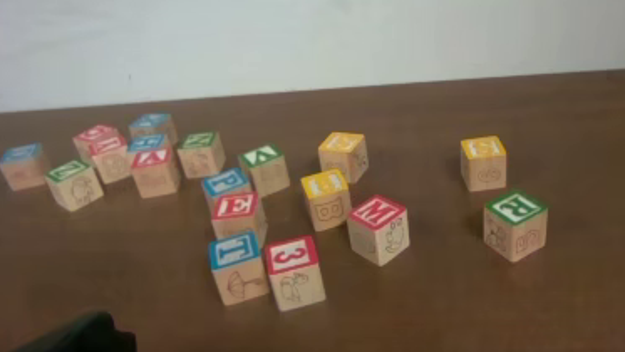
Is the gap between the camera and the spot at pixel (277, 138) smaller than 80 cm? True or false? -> true
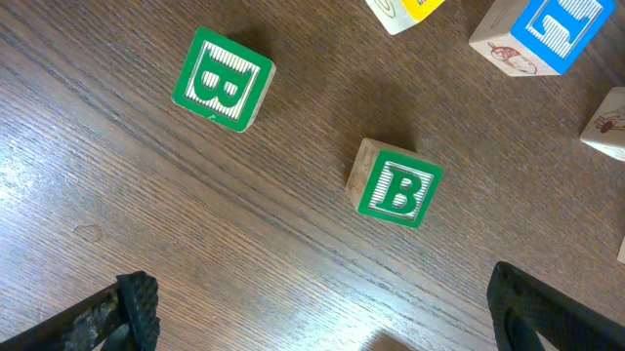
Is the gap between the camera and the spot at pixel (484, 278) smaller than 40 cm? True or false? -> true
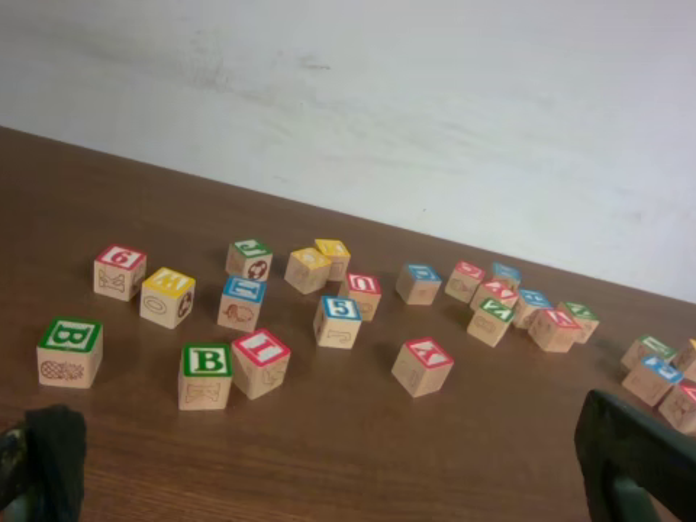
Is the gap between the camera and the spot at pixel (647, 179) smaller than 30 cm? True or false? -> false
